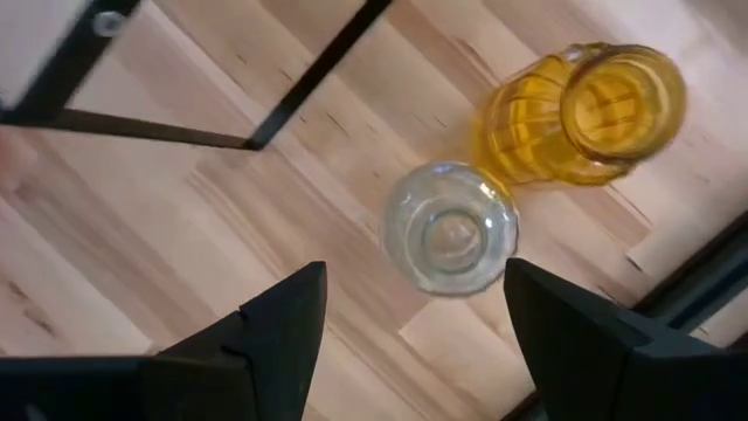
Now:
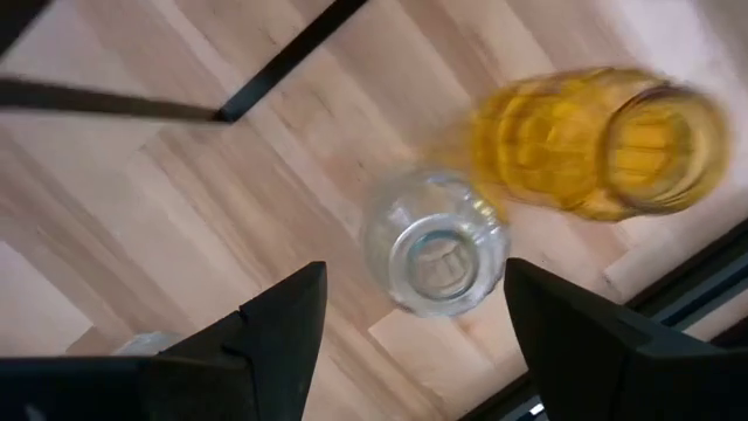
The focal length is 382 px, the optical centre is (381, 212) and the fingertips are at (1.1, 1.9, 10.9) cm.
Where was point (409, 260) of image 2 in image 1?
[422, 240]
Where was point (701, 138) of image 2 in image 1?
[659, 85]
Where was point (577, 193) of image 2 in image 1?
[558, 159]
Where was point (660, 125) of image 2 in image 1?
[619, 82]
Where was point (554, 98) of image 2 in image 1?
[527, 80]
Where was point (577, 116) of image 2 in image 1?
[548, 89]
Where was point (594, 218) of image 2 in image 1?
[581, 183]
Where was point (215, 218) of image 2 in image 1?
[252, 238]
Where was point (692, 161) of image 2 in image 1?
[655, 110]
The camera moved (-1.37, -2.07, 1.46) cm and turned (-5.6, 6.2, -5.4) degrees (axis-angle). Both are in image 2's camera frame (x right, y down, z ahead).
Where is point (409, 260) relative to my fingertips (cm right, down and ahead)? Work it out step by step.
Same point in image 1: (422, 240)
Lens distortion: small
With the camera's turn undone = (422, 240) rotated by (5.6, -6.2, 5.4) degrees = (379, 204)
Shift in y = 204 − 260 = -56 px
Pixels from centre = 204 − 212 = -8 px
Depth = (focal length × move down − pixels from centre × move ahead) / shift = (382 × (-2.07) − (-8) × 1.46) / (-56) = (-790.74 − (-11.68)) / (-56) = -779.06 / (-56) = 13.9 cm
Right of the camera = (x − centre x) × depth / focal length = (409 − 381) × 13.9 / 382 = 1.0 cm
Down from the camera = (y − centre y) × depth / focal length = (260 − 212) × 13.9 / 382 = 1.7 cm
From the fingertips = (right, down, depth) − fingertips = (1.0, 1.7, 13.9) − (1.1, 1.9, 10.9) = (-0.1, -0.2, 3.0) cm
Between the fingers? no
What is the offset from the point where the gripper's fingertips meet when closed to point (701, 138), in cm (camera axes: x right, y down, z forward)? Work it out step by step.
Same point in image 1: (659, 85)
Lens distortion: small
With the camera's turn undone = (659, 85) rotated by (5.6, -6.2, 5.4) degrees = (620, 77)
Shift in x = 620 − 701 = -81 px
Pixels from centre = 620 − 381 = 239 px
Depth = (focal length × move right − pixels from centre × move ahead) / shift = (382 × (-1.37) − 239 × 1.46) / (-81) = (-523.34 − 348.94) / (-81) = -872.28 / (-81) = 10.8 cm
Right of the camera ≈ 9.2 cm
Down from the camera ≈ -2.1 cm
From the fingertips = (right, down, depth) − fingertips = (9.2, -2.1, 10.8) − (1.1, 1.9, 10.9) = (8.1, -4.0, -0.1) cm
Between the fingers? no
